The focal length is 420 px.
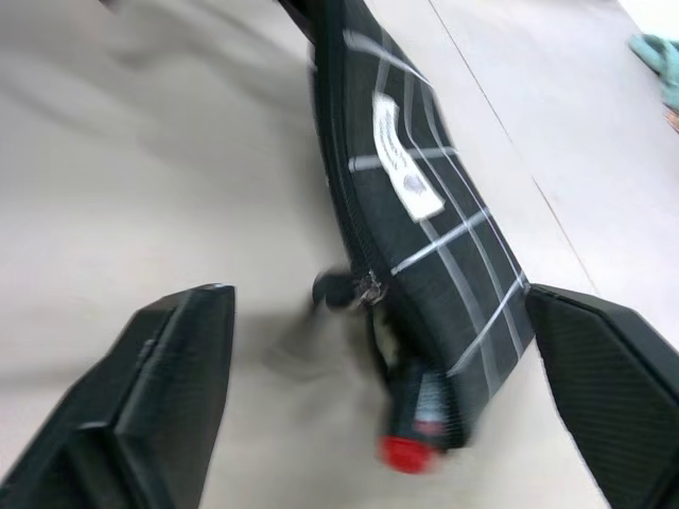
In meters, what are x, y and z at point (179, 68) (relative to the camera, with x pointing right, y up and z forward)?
(-0.078, 0.094, 0.209)

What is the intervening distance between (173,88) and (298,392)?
155mm

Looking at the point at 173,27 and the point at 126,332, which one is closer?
the point at 126,332

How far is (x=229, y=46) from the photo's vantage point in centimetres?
22.7

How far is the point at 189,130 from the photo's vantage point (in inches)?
7.73

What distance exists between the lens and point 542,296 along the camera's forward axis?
0.308 feet

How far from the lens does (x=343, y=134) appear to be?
0.145 m

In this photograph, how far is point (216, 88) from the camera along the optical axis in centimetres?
21.2

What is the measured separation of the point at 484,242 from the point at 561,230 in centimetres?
13.4

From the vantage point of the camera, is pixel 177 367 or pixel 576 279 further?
pixel 576 279

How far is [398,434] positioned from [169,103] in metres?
0.176

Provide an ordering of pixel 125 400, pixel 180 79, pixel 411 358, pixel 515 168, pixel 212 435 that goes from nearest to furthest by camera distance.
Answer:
pixel 125 400, pixel 212 435, pixel 411 358, pixel 180 79, pixel 515 168

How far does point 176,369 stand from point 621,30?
27.33 inches

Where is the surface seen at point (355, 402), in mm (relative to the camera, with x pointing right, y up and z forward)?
(8, -58, 165)

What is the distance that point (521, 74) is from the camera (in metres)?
0.369

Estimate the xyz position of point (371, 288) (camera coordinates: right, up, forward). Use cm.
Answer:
(1.2, -1.1, 13.5)

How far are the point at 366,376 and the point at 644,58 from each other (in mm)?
577

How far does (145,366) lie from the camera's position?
0.062m

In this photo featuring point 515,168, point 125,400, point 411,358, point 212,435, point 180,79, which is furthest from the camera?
point 515,168

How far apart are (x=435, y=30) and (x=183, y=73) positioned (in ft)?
0.746

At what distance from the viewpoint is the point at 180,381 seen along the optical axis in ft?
0.215

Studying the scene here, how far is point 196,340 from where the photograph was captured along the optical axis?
73 millimetres

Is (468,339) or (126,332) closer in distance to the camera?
(126,332)
